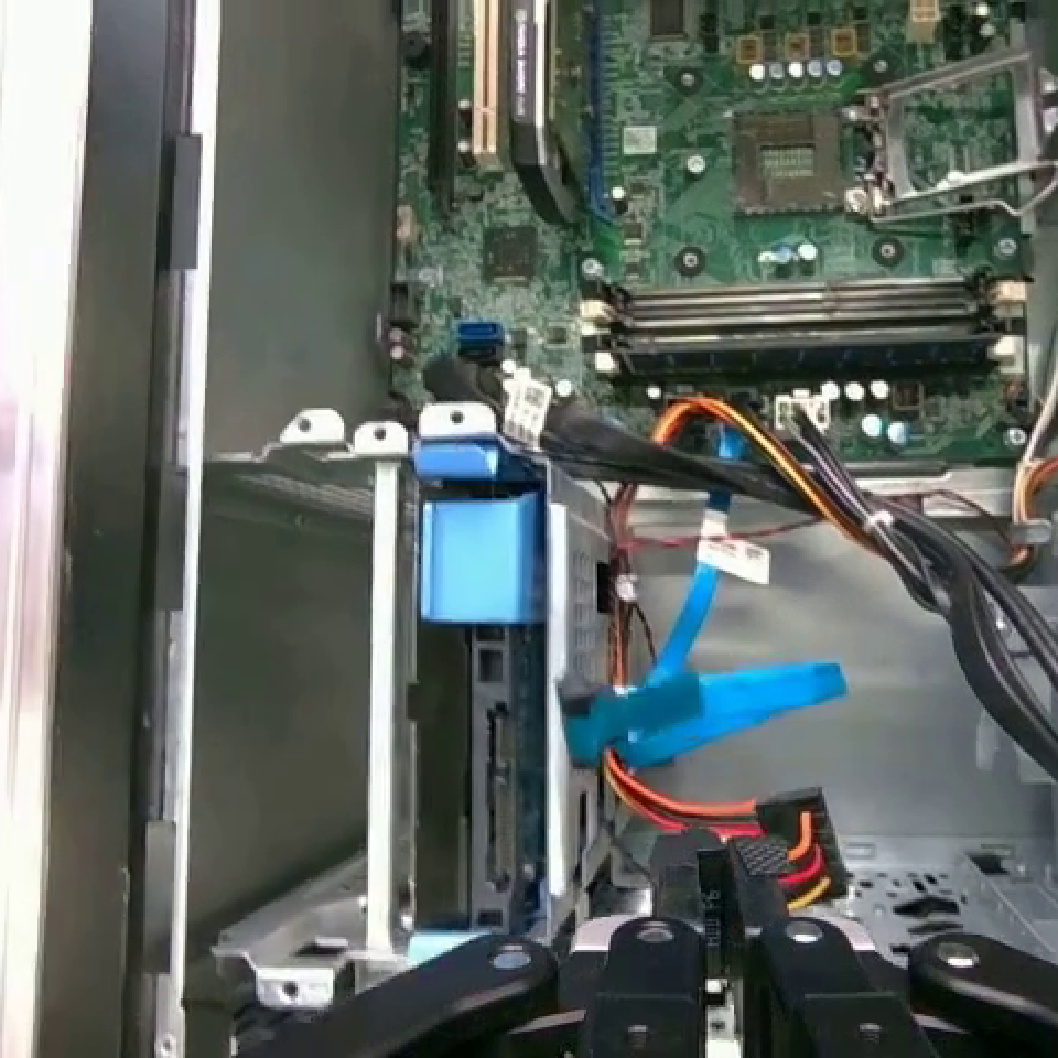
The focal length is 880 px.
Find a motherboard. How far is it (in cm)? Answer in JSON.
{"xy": [642, 225], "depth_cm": 34.1}
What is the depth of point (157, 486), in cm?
18.8
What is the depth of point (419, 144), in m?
0.36
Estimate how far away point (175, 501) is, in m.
0.19
